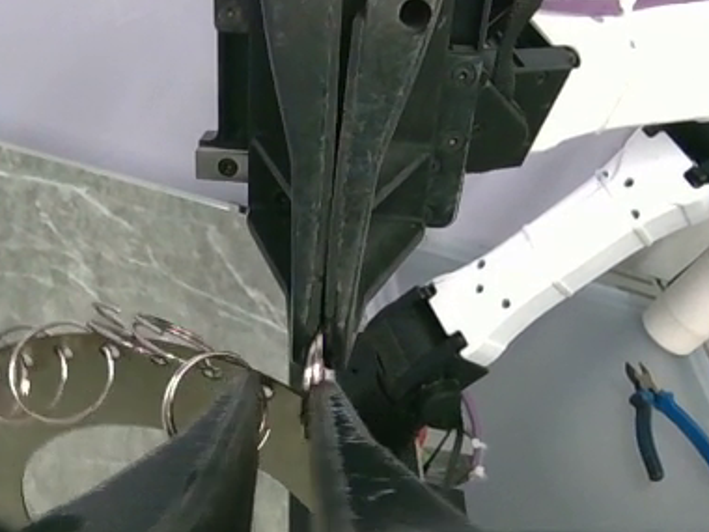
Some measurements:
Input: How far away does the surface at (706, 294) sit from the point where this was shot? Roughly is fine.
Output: About 34 inches.
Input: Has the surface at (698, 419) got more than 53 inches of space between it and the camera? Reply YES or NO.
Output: NO.
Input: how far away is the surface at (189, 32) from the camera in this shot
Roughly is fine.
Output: About 27 inches.
